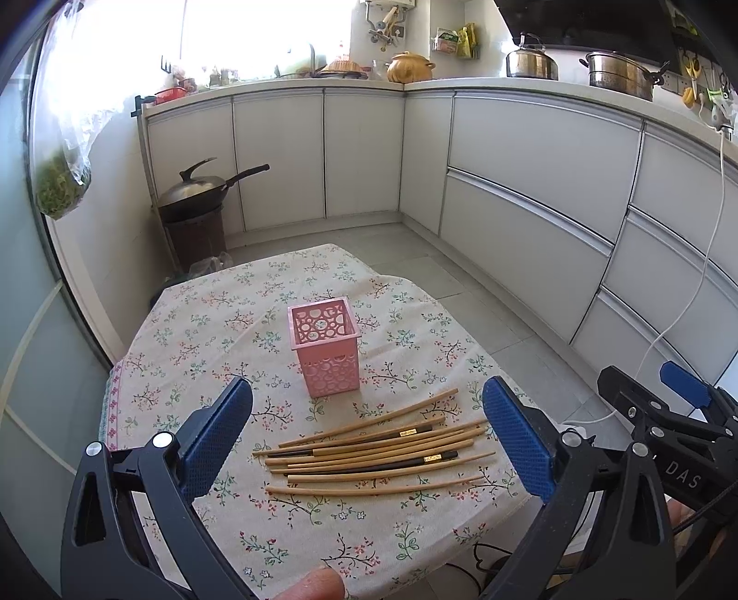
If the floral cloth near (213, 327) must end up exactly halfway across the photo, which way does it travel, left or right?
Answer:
right
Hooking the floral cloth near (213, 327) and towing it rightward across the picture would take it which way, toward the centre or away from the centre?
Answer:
toward the centre
